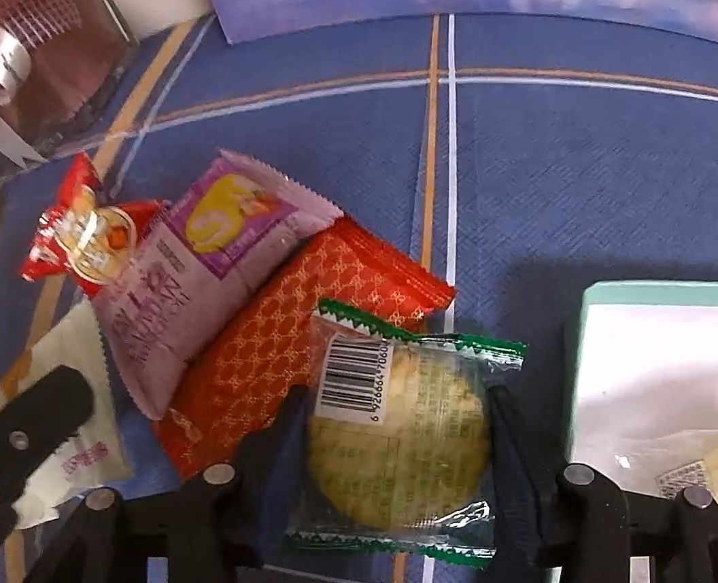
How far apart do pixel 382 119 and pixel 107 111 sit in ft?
0.80

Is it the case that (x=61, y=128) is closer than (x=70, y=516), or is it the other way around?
(x=70, y=516)

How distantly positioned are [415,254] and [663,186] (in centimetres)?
11.4

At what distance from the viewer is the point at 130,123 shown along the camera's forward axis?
252 millimetres

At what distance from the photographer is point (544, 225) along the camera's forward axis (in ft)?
0.48

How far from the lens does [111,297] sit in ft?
0.47

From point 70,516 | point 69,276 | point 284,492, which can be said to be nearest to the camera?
point 70,516

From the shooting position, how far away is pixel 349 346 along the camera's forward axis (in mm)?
112

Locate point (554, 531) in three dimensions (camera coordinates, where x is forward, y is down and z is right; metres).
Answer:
(0.060, 0.043, 0.034)

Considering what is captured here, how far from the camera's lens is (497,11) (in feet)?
0.67

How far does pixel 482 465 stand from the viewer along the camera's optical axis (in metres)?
0.10

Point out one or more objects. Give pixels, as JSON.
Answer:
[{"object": "clear green-edged cookie packet", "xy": [397, 431]}, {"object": "orange packet", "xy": [305, 336]}]

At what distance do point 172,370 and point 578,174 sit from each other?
177 mm

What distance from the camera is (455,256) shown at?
0.499 ft

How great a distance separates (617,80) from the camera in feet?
0.55

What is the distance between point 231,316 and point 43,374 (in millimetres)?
74

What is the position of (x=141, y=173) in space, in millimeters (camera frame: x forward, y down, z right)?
(221, -70, -133)
